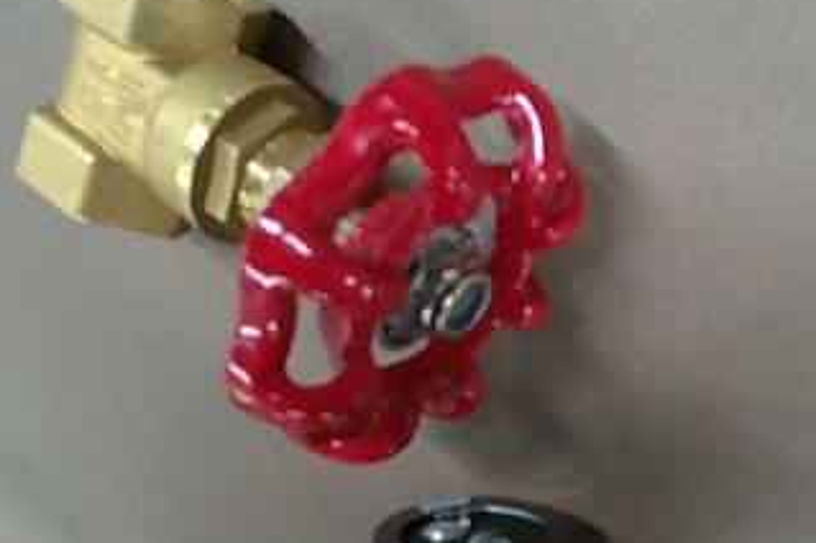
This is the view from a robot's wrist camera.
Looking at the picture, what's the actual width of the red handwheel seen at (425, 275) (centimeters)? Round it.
5 cm

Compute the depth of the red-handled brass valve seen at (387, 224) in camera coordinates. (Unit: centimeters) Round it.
10 cm

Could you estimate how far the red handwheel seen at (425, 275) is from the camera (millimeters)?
109 mm

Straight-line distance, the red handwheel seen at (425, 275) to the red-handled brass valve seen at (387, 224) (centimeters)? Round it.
1 cm

